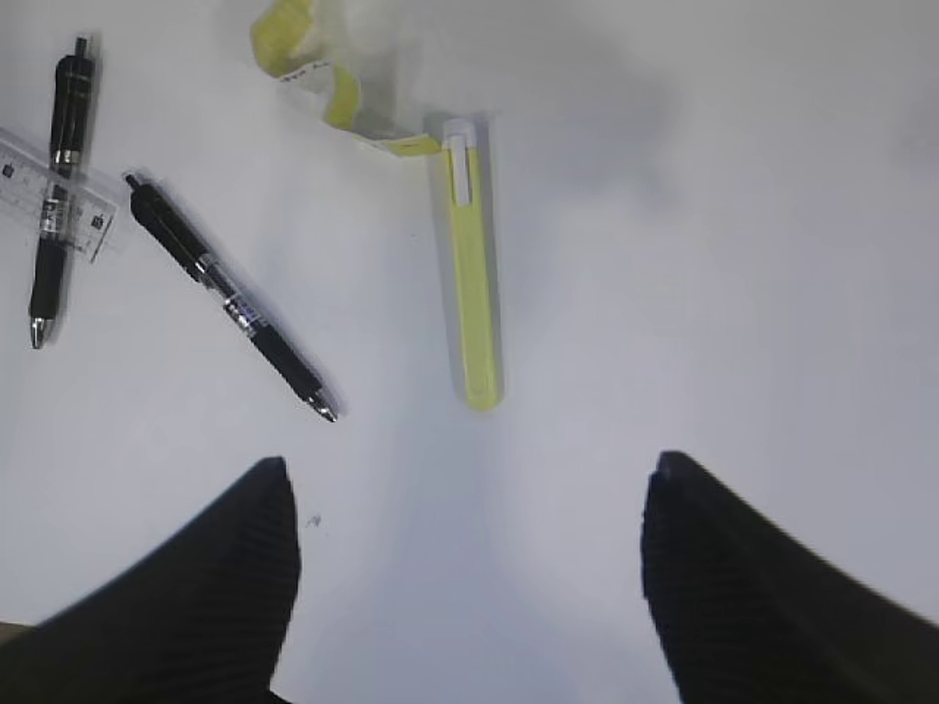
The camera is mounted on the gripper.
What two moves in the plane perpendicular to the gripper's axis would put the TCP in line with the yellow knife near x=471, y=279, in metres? To line the gripper up with the yellow knife near x=471, y=279 in its own frame, it should move 0.006 metres right and 0.040 metres down.
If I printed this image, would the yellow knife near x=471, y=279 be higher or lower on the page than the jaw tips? In the image, the yellow knife near x=471, y=279 appears higher than the jaw tips.
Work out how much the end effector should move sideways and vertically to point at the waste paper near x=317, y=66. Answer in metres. Along its own axes, the gripper should go toward the waste paper near x=317, y=66 by 0.059 metres left and 0.045 metres up.
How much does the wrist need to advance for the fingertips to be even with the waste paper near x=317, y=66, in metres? The forward offset of the waste paper near x=317, y=66 from the gripper's fingertips along the approach axis is 0.232 metres.
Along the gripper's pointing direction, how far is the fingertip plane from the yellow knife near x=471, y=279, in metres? The yellow knife near x=471, y=279 lies ahead of the gripper tips, along the gripper axis, by 0.196 metres.
